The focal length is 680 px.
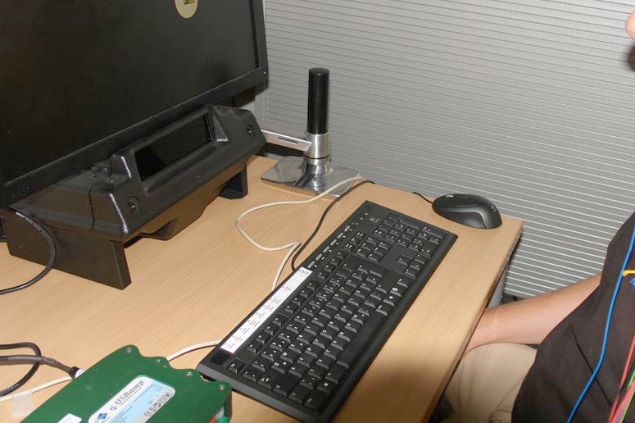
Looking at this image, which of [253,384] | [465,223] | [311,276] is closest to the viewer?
[253,384]

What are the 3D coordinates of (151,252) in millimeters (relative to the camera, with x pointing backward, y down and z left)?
(-1104, 62, 256)

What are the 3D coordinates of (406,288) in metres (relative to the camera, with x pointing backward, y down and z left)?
(-0.98, 0.11, -0.13)

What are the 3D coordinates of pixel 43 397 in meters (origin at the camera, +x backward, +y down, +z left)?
(-0.84, 0.21, 0.31)

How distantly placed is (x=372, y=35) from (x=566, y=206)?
0.64m

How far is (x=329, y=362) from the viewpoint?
0.85 meters

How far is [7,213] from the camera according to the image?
1.02m

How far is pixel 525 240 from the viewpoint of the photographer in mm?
1747

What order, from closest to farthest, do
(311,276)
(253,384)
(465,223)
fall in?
1. (253,384)
2. (311,276)
3. (465,223)

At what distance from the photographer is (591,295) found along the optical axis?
1.01 metres

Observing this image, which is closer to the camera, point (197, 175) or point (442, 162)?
point (197, 175)

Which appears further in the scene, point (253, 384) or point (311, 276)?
point (311, 276)

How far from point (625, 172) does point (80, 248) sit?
1186 mm

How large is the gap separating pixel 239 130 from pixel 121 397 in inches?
21.4

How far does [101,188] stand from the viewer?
95 cm

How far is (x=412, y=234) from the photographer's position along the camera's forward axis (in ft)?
3.61

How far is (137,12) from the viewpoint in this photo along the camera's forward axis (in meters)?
0.97

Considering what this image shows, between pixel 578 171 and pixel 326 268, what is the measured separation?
0.87 m

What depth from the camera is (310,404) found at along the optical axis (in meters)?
0.79

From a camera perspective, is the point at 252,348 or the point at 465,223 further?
the point at 465,223

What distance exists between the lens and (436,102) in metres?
1.66

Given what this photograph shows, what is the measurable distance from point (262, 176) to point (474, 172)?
24.6 inches

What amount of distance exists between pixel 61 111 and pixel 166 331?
1.02ft
